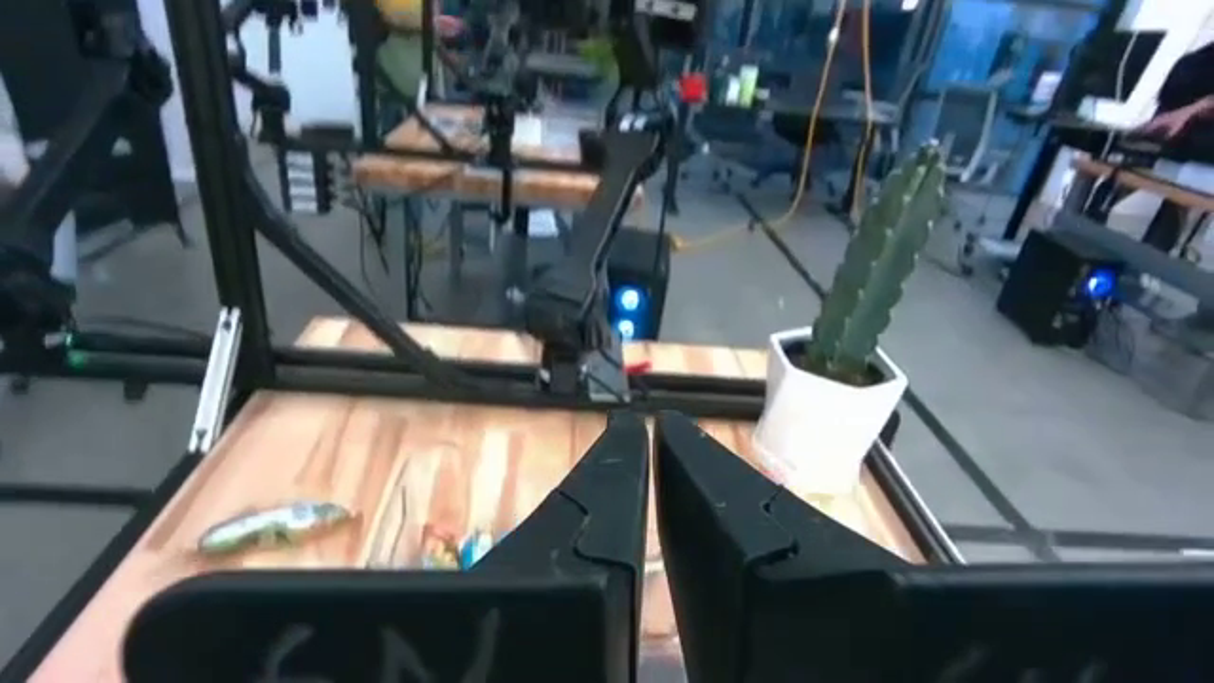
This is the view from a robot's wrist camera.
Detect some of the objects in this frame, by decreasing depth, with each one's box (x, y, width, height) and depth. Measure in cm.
1. office chair: [933, 70, 80, 114]; 469.3 cm
2. office chair: [753, 66, 89, 120]; 449.8 cm
3. black computer tower: [996, 230, 127, 117]; 304.2 cm
4. small blue object: [1083, 269, 32, 31]; 296.0 cm
5. wooden workbench: [1072, 156, 142, 56]; 293.9 cm
6. wooden workbench: [353, 104, 290, 107]; 164.2 cm
7. wooden workbench: [32, 319, 892, 364]; 64.0 cm
8. white plant pot: [753, 326, 156, 169]; 64.0 cm
9. green cactus: [800, 142, 145, 243]; 56.7 cm
10. small blue object: [459, 531, 34, 40]; 52.9 cm

